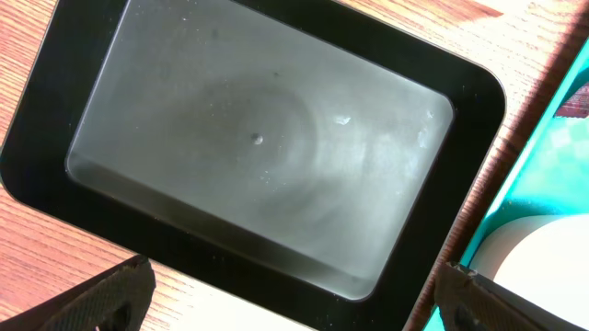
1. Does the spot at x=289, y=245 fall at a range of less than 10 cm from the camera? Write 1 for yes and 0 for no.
0
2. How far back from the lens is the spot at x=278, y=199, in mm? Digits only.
224
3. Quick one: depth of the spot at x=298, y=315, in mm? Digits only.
189
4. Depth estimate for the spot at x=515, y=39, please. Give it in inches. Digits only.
8
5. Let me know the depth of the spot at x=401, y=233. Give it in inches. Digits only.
9
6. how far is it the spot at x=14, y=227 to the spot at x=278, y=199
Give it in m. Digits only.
0.21
